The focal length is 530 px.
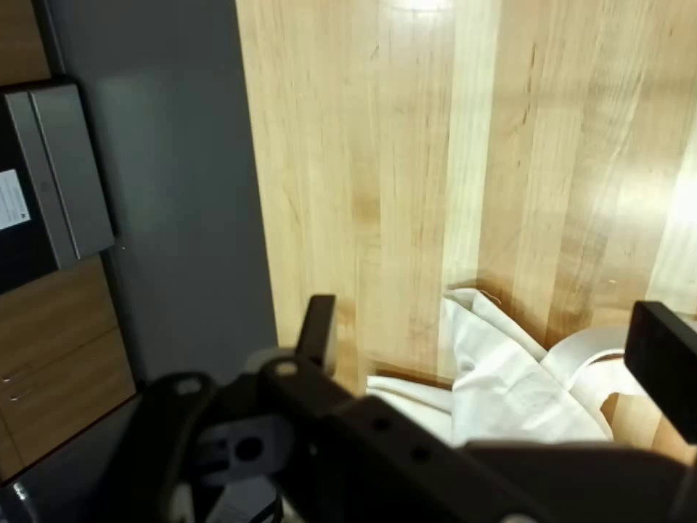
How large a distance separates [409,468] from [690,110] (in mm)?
256

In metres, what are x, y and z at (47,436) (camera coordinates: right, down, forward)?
(-1.436, 0.842, 2.670)

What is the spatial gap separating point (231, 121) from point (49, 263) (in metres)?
1.17

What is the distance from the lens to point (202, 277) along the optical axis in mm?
2354

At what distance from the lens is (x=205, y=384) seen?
0.360 feet

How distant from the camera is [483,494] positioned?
71 millimetres

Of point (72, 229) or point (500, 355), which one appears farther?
point (72, 229)

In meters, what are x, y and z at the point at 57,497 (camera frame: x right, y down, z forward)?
(-1.454, 1.186, 2.795)

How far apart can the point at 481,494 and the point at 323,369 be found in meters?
0.06

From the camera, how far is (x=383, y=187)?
0.39 metres

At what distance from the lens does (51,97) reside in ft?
7.39

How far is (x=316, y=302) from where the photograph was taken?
0.15 metres

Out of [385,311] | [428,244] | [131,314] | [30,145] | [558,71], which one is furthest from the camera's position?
[131,314]

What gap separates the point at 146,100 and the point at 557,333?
2077 mm

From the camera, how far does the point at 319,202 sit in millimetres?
431

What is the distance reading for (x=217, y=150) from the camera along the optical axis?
6.434 ft

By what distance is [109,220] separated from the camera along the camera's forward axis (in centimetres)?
262.6

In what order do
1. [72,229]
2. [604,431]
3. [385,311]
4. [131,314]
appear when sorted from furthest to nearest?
[131,314], [72,229], [385,311], [604,431]

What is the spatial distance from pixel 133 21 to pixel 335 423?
2198 millimetres

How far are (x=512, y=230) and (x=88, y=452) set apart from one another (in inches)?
122.06

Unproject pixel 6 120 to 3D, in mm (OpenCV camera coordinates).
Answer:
(-1303, -538, 2140)

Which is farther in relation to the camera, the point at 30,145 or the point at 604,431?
the point at 30,145

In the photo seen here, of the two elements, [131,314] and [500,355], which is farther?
[131,314]
